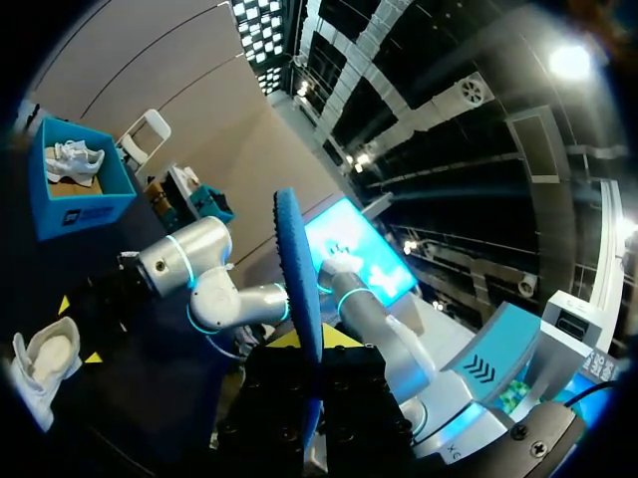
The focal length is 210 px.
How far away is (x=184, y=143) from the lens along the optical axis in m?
1.940

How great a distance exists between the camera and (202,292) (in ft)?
1.024

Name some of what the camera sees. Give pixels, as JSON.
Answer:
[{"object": "insole", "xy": [297, 280]}]

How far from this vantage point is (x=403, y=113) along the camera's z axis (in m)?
4.565

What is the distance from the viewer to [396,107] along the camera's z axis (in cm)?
457.2

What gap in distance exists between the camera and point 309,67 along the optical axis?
556.2 cm

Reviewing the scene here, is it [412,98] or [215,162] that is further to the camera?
[412,98]

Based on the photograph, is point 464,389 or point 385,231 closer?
point 464,389

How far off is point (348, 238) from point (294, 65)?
8097 millimetres

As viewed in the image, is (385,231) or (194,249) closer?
(194,249)

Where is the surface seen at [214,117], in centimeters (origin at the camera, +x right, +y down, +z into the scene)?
(-118.7, -147.7, 191.5)

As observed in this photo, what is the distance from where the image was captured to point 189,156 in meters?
2.108

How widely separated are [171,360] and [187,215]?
1.392m

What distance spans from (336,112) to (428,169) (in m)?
3.781

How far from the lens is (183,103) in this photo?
5.088 feet

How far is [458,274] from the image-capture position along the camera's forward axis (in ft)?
20.891

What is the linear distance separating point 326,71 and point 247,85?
5.301 metres

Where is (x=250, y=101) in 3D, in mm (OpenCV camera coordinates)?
(-792, -1707, 2005)
